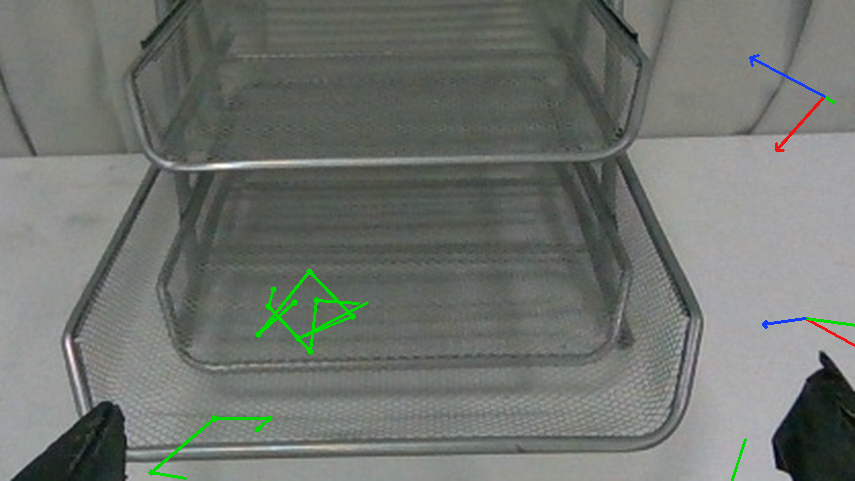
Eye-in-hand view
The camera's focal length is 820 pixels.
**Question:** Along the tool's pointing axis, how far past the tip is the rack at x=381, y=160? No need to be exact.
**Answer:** 273 mm

